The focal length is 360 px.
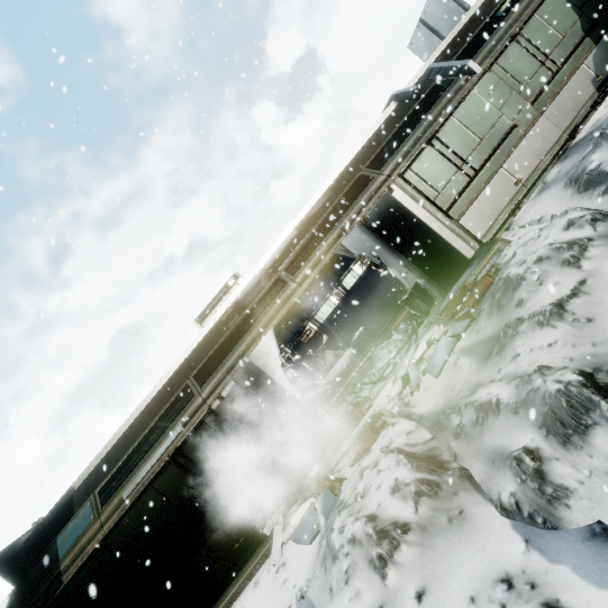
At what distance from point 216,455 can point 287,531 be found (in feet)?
7.32

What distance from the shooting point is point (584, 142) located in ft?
27.4

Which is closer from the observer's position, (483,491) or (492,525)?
(492,525)

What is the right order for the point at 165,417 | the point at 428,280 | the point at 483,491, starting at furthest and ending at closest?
the point at 165,417, the point at 428,280, the point at 483,491

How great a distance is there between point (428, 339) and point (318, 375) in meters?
8.17

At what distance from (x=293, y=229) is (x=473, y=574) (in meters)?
9.67

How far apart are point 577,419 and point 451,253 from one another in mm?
5831

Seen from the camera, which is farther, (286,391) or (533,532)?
(286,391)

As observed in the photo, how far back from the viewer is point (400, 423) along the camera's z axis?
641cm

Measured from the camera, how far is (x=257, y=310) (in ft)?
45.2

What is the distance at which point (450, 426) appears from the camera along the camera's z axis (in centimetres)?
507

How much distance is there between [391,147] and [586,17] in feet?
21.1

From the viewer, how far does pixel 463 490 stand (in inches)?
170

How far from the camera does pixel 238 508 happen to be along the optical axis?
26.0ft

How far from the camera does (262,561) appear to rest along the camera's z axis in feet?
23.5

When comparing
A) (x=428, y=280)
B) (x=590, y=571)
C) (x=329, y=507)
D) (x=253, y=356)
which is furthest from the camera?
(x=428, y=280)

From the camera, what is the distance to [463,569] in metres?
3.61

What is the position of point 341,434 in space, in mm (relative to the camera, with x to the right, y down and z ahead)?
(806, 2805, 7569)

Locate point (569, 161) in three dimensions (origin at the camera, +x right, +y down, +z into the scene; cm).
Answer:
(624, -333, 839)

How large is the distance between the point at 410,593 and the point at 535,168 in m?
9.58

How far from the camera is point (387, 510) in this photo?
14.7 feet

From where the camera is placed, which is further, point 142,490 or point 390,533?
point 142,490

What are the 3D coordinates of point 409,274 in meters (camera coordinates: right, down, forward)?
(2.47, -0.66, 8.33)
